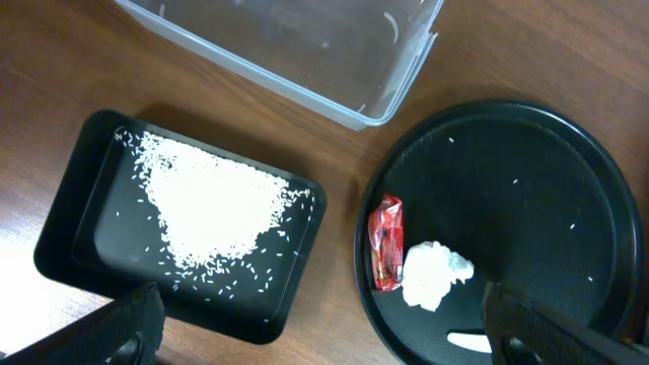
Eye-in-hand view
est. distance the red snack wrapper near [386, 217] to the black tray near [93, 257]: 339 mm
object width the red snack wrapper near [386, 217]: 37 mm
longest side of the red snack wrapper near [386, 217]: 112 mm
